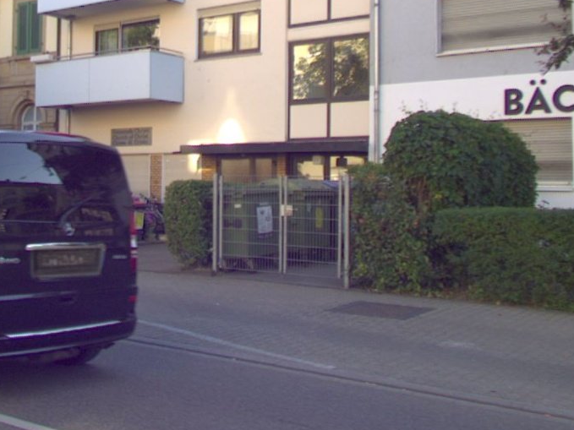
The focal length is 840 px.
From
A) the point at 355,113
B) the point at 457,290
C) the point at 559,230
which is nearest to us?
the point at 559,230

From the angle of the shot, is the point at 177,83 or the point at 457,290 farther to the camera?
the point at 177,83

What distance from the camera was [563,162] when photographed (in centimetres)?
1806

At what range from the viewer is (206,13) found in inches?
871

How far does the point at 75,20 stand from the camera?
79.6 feet

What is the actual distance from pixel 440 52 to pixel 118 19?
9.35 m

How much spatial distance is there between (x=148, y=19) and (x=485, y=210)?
13.2 m

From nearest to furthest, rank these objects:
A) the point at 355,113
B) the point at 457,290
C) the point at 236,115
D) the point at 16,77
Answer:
the point at 457,290 → the point at 355,113 → the point at 236,115 → the point at 16,77

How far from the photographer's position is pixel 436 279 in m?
12.0

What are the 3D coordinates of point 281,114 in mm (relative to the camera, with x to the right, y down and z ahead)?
(-146, -2396, 21017)

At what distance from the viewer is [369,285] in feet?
40.9

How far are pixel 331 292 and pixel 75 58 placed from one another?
1529cm

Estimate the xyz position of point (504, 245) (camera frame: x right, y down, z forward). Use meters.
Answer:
(2.61, 0.34, 11.29)

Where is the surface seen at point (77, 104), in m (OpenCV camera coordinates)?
(-5.66, -2.91, 22.32)

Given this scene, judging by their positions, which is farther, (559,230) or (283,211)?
(283,211)

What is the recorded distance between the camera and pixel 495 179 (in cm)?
1324

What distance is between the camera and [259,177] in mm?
12817

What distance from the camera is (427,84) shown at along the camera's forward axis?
19108mm

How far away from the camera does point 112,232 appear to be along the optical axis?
5597 mm

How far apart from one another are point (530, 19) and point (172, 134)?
9205mm

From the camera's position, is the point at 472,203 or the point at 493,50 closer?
the point at 472,203

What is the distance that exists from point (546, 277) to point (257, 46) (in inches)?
484

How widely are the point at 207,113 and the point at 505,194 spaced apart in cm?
1019
